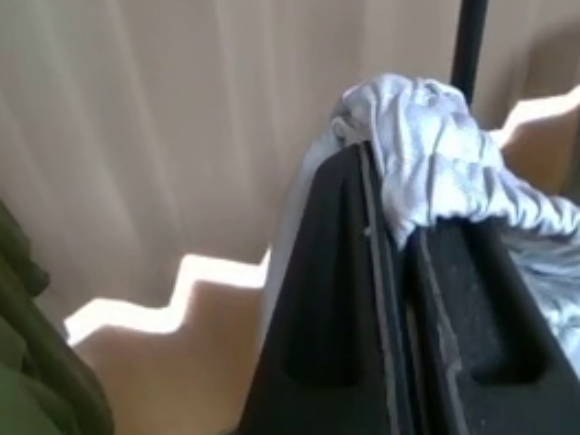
Operator: farther from camera: point 185,60 than point 80,288? Yes or no?
Robot: no
Operator: Can you tell how far point 130,97 is from the camera?
Robot: 849 millimeters
Operator: depth of point 493,104
Robot: 1249 millimeters
Operator: Point 157,363 is how far from the camera?
Robot: 1067 millimeters
Operator: How far away from the viewer does point 73,196 sit?
Robot: 897 millimeters
